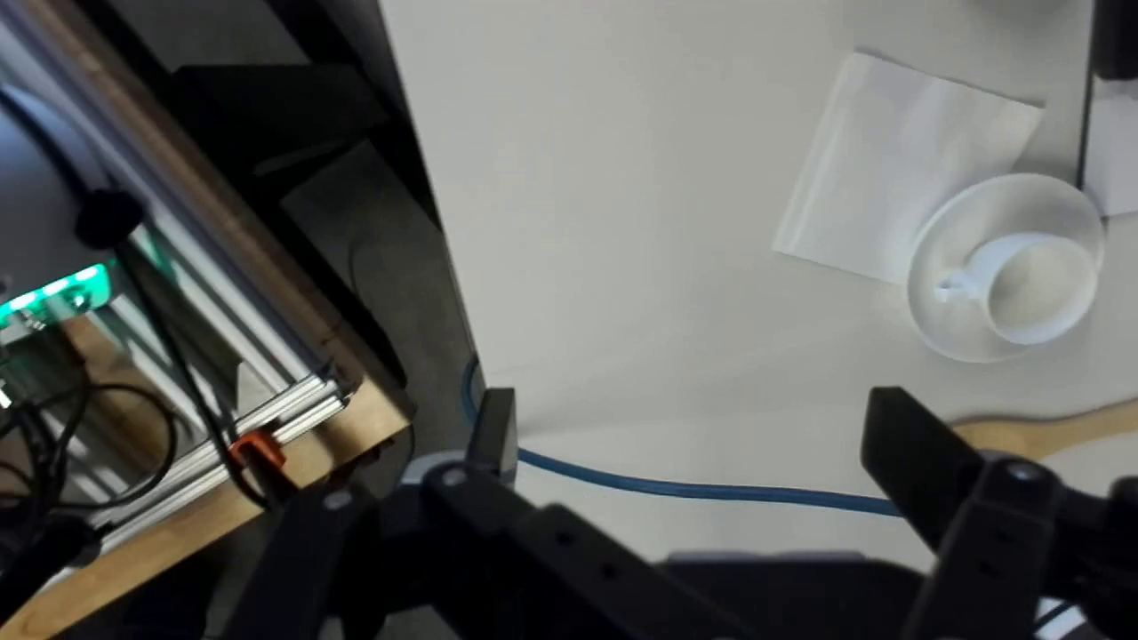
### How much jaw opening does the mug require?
about 8.0 centimetres

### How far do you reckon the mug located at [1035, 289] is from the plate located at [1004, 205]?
about 6.1 centimetres

